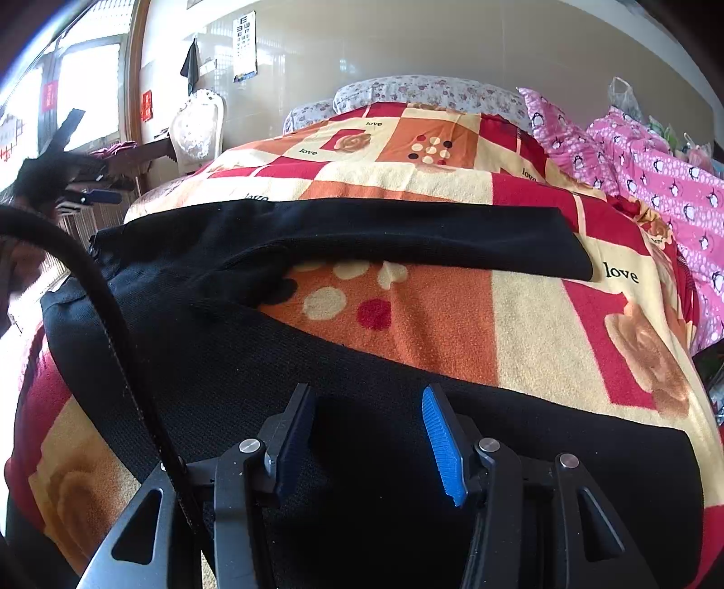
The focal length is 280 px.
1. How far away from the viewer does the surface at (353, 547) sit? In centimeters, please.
Around 7.8cm.
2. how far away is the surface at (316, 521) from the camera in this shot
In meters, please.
Around 0.085m.
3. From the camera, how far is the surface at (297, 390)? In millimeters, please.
Around 106mm.
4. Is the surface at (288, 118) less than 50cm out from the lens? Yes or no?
No.
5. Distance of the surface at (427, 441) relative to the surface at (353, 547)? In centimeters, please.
Around 5.4cm.
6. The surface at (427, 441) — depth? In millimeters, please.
Around 107mm.
